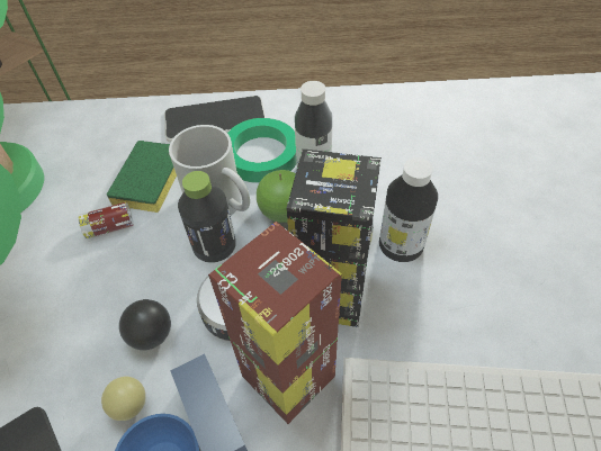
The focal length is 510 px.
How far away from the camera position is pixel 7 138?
78.4 cm

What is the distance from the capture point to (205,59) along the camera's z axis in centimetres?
200.1

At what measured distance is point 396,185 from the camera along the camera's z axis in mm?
553

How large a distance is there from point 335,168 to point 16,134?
595 millimetres

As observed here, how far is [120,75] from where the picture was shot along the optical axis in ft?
6.403

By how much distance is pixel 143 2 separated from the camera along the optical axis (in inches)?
89.65

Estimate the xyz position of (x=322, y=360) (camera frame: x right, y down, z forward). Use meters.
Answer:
(0.020, 0.125, 0.468)

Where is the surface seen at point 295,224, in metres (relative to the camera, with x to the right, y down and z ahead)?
(-0.004, -0.001, 0.440)

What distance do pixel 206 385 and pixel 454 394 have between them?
0.809 feet

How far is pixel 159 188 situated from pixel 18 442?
333mm

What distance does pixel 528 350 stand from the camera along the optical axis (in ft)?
1.809

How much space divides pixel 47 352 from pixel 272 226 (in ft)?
1.118

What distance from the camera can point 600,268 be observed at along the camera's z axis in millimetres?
611

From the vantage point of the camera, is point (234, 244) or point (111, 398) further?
point (234, 244)

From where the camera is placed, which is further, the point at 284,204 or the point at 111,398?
the point at 284,204

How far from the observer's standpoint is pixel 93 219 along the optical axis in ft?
2.100
